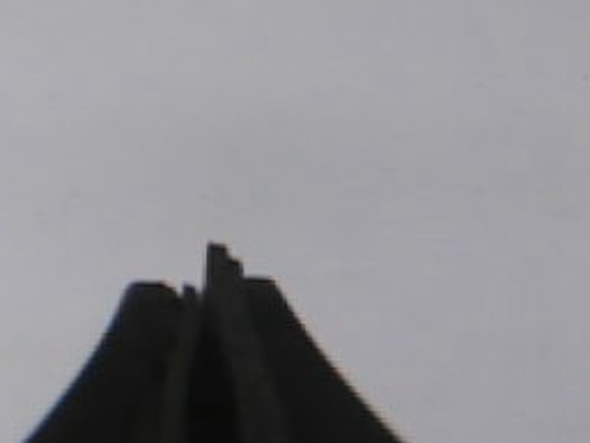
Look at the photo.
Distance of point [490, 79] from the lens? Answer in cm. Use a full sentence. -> In camera coordinates, point [490, 79] has a depth of 42.8 cm.
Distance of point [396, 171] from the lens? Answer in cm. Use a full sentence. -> In camera coordinates, point [396, 171] has a depth of 40.0 cm.
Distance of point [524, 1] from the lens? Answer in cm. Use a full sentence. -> In camera coordinates, point [524, 1] has a depth of 45.4 cm.
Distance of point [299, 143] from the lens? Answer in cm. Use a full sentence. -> In camera coordinates, point [299, 143] has a depth of 40.2 cm.
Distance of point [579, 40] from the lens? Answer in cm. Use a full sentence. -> In camera coordinates, point [579, 40] has a depth of 44.5 cm.
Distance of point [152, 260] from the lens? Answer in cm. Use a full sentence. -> In camera coordinates, point [152, 260] has a depth of 36.9 cm.
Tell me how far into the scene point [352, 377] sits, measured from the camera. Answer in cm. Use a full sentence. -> Relative to the camera, point [352, 377] sits at a depth of 35.6 cm.
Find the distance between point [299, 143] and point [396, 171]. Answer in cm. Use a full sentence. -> Measured point to point, point [299, 143] and point [396, 171] are 3.5 cm apart.
